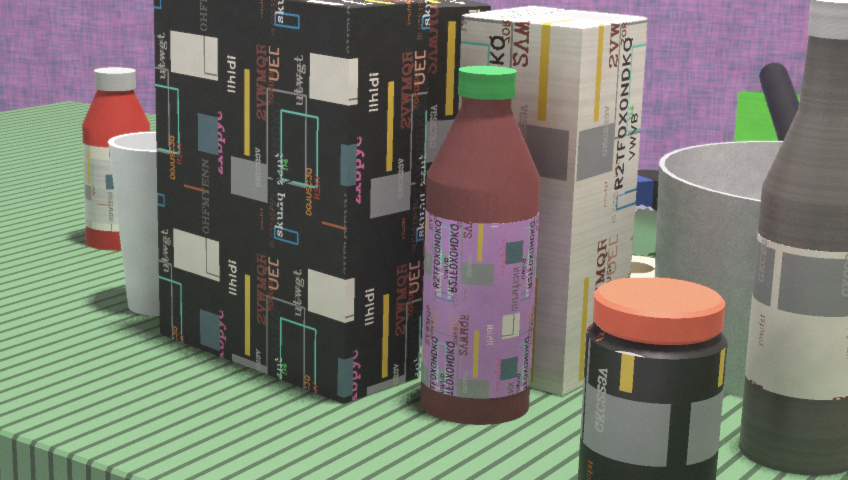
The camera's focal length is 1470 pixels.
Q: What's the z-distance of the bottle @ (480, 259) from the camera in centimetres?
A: 75.6 cm
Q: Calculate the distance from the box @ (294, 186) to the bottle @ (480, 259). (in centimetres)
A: 11.6 cm
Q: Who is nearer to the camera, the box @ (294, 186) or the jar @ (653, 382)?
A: The jar
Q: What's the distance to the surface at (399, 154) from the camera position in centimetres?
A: 79.7 cm
